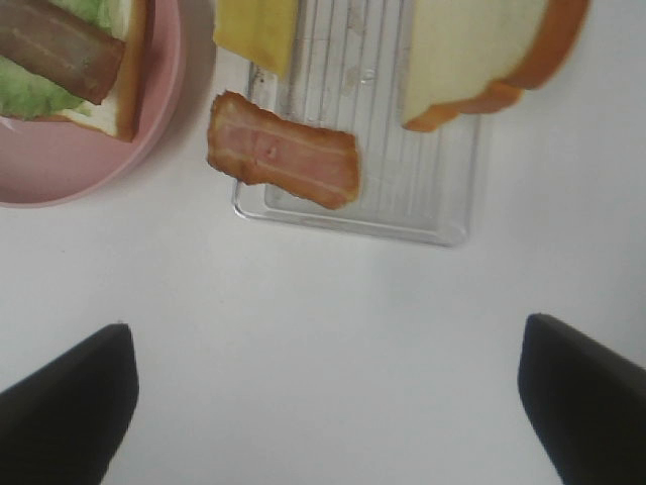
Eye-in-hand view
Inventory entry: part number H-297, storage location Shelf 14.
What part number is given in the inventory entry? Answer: Part number H-297
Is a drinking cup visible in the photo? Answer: No, there is not.
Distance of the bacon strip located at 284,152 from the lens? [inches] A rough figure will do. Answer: ~12 inches
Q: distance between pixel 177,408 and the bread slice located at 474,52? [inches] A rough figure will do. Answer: ~11 inches
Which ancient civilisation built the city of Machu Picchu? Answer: Machu Picchu was built by the Inca civilisation.
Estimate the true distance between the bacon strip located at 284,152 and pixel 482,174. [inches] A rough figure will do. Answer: ~5 inches
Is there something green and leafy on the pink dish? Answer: Yes, there is.
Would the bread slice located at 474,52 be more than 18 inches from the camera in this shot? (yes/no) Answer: No
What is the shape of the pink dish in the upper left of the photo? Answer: Round
